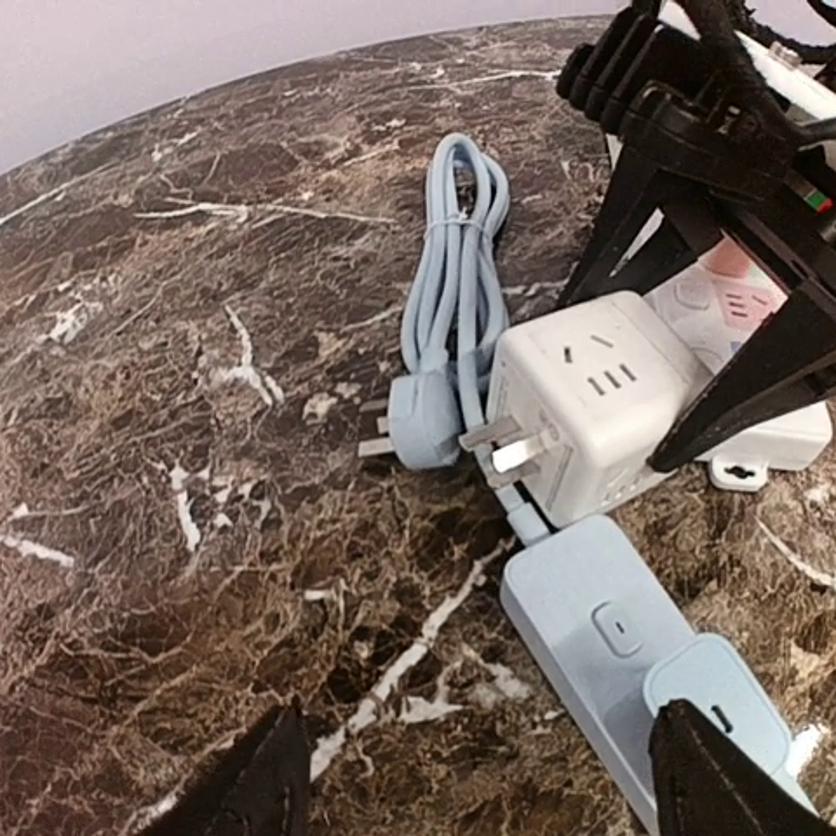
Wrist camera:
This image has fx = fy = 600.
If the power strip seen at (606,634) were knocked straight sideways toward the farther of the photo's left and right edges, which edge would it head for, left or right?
left
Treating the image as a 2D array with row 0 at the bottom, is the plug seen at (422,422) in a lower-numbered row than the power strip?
no
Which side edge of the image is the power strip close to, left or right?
right
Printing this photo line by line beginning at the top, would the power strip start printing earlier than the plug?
no
